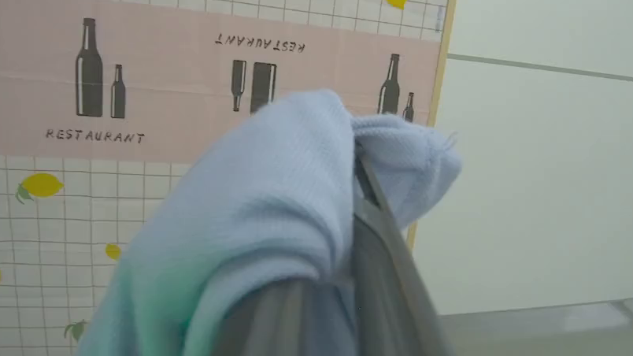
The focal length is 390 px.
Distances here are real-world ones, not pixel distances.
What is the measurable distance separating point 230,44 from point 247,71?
0.061 m

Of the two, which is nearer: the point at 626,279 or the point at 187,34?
the point at 187,34

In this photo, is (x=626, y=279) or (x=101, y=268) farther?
(x=626, y=279)

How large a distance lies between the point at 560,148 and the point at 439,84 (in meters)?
0.636

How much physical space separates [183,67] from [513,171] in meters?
1.006

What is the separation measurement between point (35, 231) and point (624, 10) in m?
1.651

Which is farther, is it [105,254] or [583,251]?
[583,251]

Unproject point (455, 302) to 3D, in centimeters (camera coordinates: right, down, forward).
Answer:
(45.3, 39.8, 131.1)

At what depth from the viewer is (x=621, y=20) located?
1.094m

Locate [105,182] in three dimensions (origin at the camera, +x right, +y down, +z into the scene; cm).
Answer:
(-41.2, 0.7, 75.3)

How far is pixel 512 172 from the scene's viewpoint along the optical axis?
1.188 metres

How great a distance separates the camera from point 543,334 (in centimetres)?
140.6

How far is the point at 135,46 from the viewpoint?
67.6 cm

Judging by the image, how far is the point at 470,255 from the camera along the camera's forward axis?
1.259m

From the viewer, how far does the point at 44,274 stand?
0.792 metres

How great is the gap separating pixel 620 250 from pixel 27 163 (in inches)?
71.81

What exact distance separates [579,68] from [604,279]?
0.819 metres

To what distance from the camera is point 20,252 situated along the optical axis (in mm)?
766

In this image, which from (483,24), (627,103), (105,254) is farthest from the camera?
(627,103)

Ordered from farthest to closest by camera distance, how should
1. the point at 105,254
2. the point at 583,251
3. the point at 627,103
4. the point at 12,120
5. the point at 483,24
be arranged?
the point at 583,251, the point at 627,103, the point at 483,24, the point at 105,254, the point at 12,120

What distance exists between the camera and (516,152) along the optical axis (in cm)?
116.7

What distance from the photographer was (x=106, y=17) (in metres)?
0.649

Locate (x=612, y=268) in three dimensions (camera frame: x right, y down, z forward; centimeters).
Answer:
(109.1, 33.5, 144.1)
